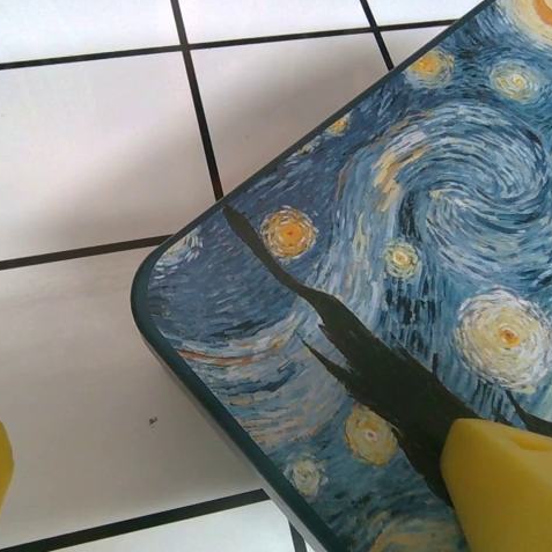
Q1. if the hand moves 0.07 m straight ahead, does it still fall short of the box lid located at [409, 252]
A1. Nope.

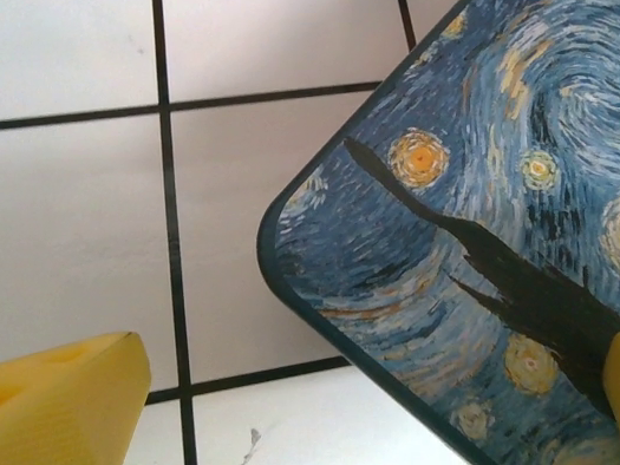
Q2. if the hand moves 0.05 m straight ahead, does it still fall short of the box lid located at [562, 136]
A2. Nope.

